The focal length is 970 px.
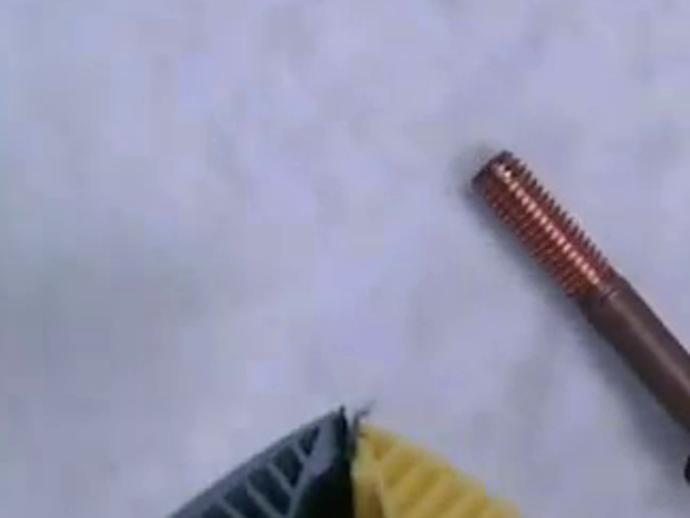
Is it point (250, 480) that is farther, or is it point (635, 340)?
point (635, 340)

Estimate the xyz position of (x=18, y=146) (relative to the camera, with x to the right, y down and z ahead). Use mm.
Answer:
(-52, -18, 158)

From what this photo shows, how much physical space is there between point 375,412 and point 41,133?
0.233 feet

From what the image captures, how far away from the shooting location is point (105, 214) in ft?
0.525

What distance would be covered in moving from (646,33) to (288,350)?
76 millimetres

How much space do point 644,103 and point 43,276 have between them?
0.101m

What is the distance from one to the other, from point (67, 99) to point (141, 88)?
12mm

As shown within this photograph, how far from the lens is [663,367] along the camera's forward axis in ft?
0.477

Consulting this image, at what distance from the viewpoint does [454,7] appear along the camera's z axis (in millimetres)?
143

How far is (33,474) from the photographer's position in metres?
0.175

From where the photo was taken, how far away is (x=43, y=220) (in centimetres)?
16.1

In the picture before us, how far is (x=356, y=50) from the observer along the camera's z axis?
148mm

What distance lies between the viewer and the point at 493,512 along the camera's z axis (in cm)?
10.8

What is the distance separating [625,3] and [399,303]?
5.8 cm

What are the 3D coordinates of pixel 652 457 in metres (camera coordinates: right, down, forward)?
(0.053, 0.034, 0.164)

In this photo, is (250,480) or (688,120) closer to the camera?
(250,480)

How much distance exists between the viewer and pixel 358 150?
153 millimetres

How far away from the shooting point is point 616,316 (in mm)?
145

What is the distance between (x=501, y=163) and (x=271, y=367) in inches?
2.10

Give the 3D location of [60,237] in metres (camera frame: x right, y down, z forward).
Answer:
(-0.047, -0.003, 0.162)
